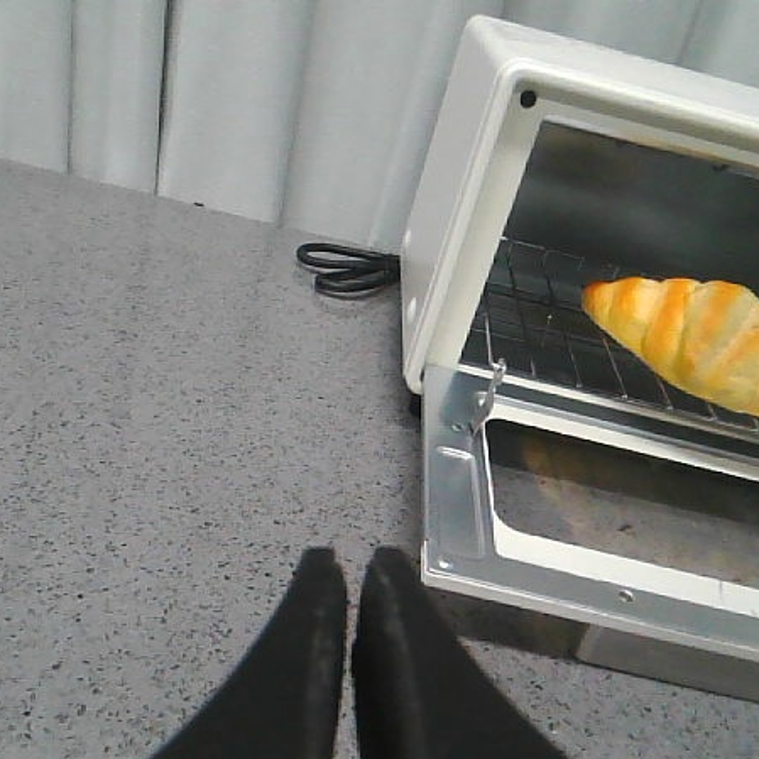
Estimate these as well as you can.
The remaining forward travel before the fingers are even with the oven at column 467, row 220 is 0.314 metres.
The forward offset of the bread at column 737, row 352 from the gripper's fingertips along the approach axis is 0.281 metres.
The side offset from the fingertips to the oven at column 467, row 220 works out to 0.059 metres right.
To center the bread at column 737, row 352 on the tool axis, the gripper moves 0.187 metres right and 0.061 metres down.
